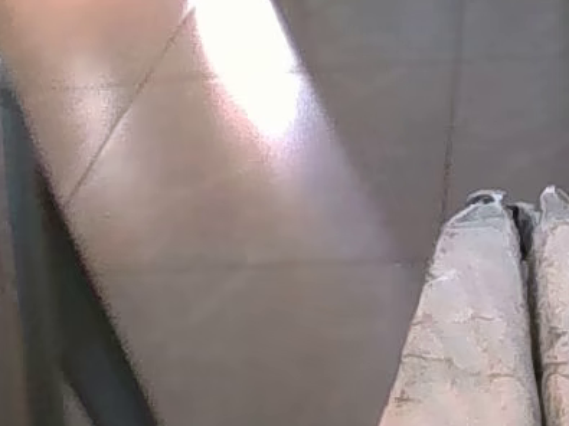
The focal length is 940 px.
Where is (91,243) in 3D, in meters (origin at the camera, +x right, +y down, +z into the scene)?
(-0.273, 0.047, 1.431)

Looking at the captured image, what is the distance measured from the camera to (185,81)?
6.001ft

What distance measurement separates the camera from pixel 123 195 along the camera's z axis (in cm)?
152.6

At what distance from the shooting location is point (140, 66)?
1.912 metres

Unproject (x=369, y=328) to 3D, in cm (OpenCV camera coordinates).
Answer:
(10.8, 14.3, 115.6)

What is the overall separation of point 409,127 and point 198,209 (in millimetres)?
371

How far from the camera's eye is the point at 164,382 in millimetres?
1152

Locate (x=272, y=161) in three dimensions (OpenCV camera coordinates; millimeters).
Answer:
(-12, -80, 1522)

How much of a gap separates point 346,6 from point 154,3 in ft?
1.481

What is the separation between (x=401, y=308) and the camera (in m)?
1.183

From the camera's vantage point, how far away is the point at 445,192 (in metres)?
1.370

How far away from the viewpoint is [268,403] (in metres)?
1.082

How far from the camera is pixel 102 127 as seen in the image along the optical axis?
5.668 feet

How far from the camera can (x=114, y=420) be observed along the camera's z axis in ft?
2.159
